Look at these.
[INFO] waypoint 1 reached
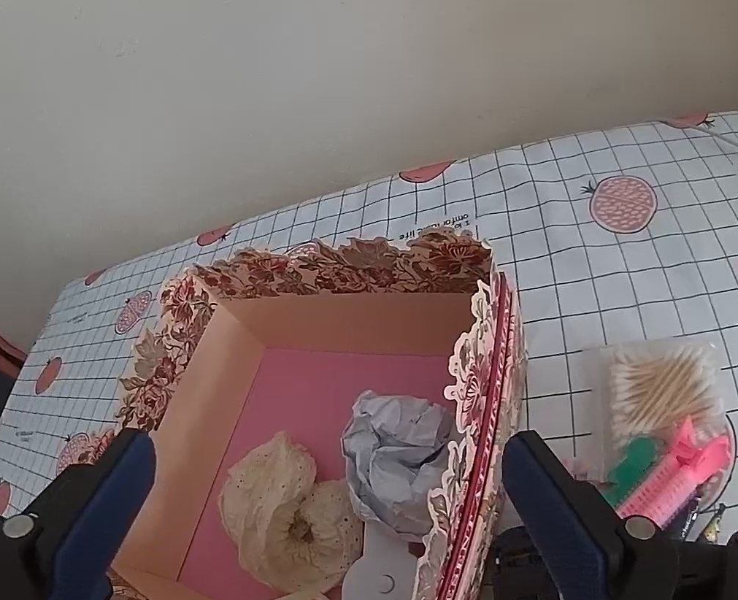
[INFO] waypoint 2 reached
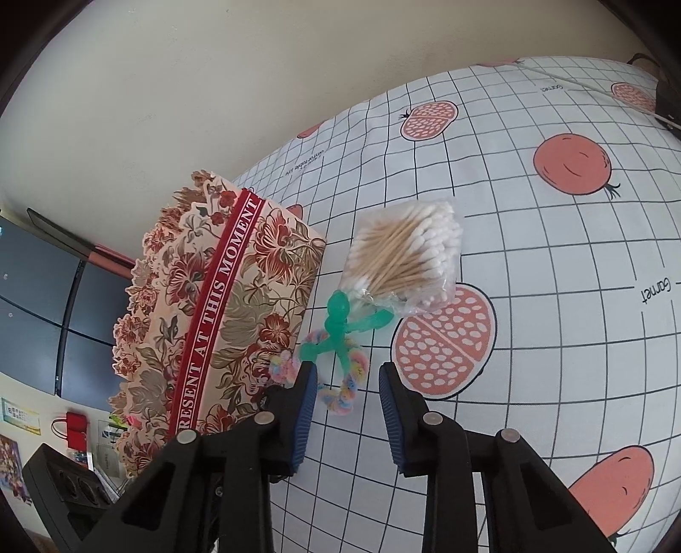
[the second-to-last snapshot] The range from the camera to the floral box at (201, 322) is 32.9 cm.
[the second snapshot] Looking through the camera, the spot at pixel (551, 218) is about 12.0 cm away.
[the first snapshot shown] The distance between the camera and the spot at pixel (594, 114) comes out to 43.8 cm.
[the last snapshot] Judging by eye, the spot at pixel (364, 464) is 14.4 cm from the camera.
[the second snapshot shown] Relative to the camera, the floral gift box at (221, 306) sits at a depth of 15.8 cm.
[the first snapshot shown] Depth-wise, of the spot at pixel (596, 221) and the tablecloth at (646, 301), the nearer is the tablecloth at (646, 301).
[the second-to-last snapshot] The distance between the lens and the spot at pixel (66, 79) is 45.8 cm.
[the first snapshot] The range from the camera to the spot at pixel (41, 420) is 49.9 cm.
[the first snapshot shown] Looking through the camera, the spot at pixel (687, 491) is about 16.2 cm away.
